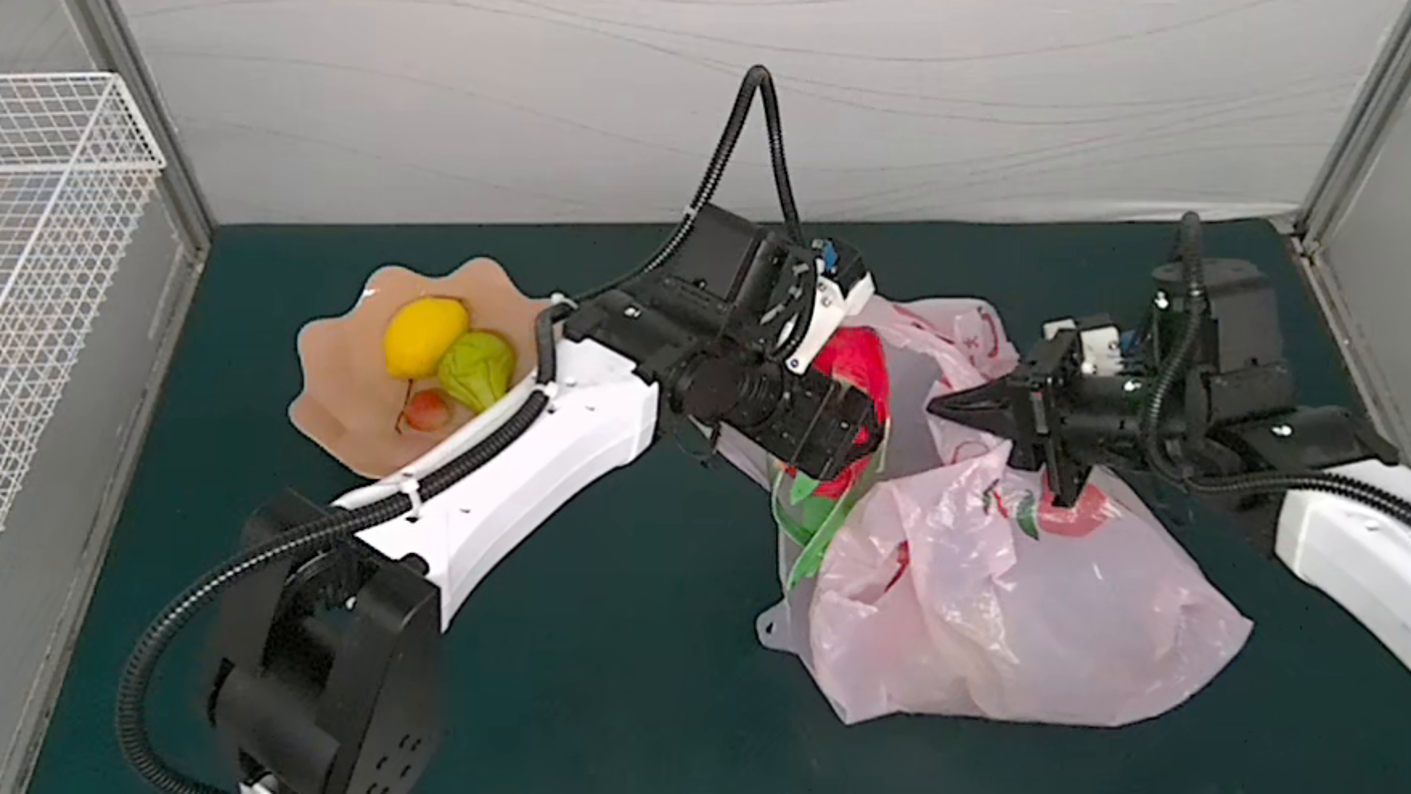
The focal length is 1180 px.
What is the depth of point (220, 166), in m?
1.205
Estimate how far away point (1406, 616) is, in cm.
53.5
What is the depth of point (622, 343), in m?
0.645
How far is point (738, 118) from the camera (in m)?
0.718
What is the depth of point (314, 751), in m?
0.495
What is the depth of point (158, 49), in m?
1.099
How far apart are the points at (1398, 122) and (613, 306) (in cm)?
88.7
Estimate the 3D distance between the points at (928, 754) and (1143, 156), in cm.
66.7
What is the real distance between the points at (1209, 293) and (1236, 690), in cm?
35.1
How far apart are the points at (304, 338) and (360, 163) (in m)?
0.248
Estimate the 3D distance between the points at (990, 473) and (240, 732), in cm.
45.9
